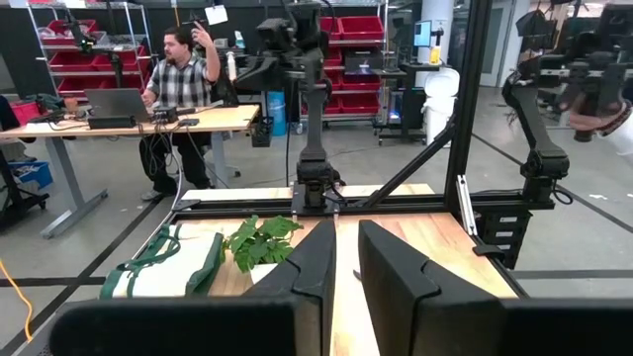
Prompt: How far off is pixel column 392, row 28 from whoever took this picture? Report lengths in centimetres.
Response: 411.0 centimetres, roughly.

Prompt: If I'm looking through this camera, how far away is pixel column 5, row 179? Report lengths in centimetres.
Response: Estimated at 245.0 centimetres.

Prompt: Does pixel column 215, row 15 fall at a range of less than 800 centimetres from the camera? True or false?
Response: true

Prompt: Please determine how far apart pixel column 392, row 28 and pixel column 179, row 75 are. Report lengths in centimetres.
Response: 293.0 centimetres or so.

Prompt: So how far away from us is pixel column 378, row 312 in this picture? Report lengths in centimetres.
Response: Pixel column 378, row 312 sits about 8.3 centimetres away.

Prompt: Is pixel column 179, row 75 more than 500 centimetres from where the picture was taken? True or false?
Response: false

